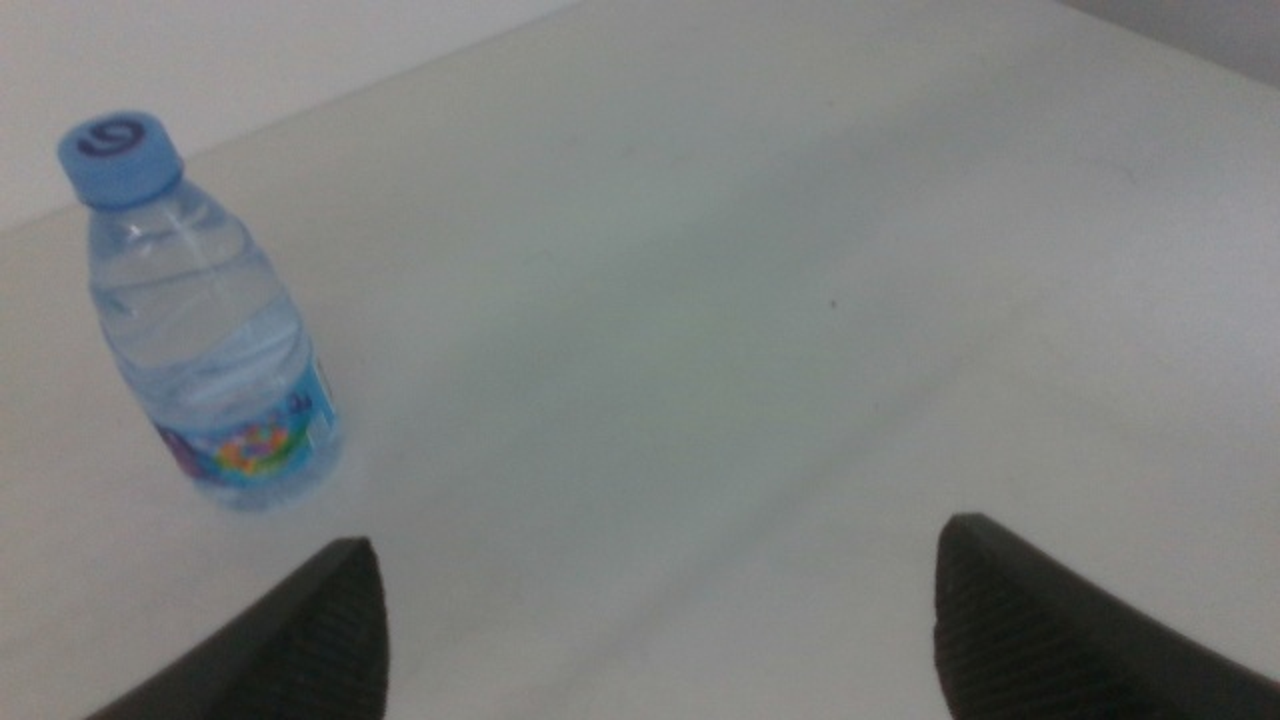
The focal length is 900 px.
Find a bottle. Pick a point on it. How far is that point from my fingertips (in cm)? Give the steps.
Where the fingertips would meet: at (672, 594), depth: about 11.9 cm
Bottle: at (207, 337), depth: about 32.0 cm
Forward = object depth - fingertip depth = 32.0 - 11.9 = 20.1 cm
Right of the fingertips: about -15.7 cm
Down from the fingertips: about -3.9 cm
Total distance = sqrt(forward^2 + right^2 + down^2) = sqrt(20.1^2 + (-15.7)^2 + (-3.9)^2) = 25.8 cm
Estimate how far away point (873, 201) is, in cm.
52.5
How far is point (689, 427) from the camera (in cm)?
41.3
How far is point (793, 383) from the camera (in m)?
0.430
